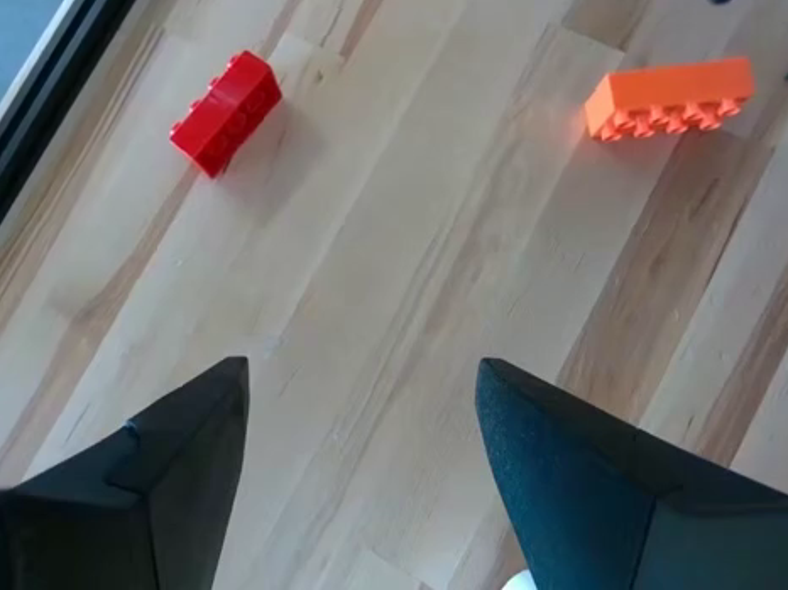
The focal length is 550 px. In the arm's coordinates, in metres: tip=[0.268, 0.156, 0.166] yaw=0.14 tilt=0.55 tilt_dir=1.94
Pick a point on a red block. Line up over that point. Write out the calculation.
Red block: pixel (218, 125)
Spot straight below the gripper: (391, 390)
Offset right in the picture ≈ -0.084 m
Offset up in the picture ≈ 0.135 m
Picture right, in the arm's axes = (cos(yaw), sin(yaw)) = (cos(0.14), sin(0.14)) = (0.990, 0.140)
Picture up, in the arm's axes = (-sin(yaw), cos(yaw)) = (-0.140, 0.990)
Move = offset right * picture right + offset up * picture up = -0.084 * (0.990, 0.140) + 0.135 * (-0.140, 0.990) = (-0.102, 0.122) m
New position = tip + move = (0.268, 0.156) + (-0.102, 0.122) = (0.166, 0.278) m
Distance to move = sqrt((-0.102)^2 + 0.122^2) = 0.159 m
Lined up before the move (within 0.02 m)? 0.159 >= 0.02, so no
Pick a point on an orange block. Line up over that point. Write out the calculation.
Orange block: pixel (665, 98)
Spot straight below the gripper: (391, 390)
Offset right in the picture ≈ 0.133 m
Offset up in the picture ≈ 0.133 m
Picture right, in the arm's axes = (cos(yaw), sin(yaw)) = (cos(0.14), sin(0.14)) = (0.990, 0.140)
Picture up, in the arm's axes = (-sin(yaw), cos(yaw)) = (-0.140, 0.990)
Move = offset right * picture right + offset up * picture up = 0.133 * (0.990, 0.140) + 0.133 * (-0.140, 0.990) = (0.113, 0.150) m
New position = tip + move = (0.268, 0.156) + (0.113, 0.150) = (0.381, 0.306) m
Distance to move = sqrt(0.113^2 + 0.150^2) = 0.188 m
Lined up before the move (within 0.02 m)? 0.188 >= 0.02, so no
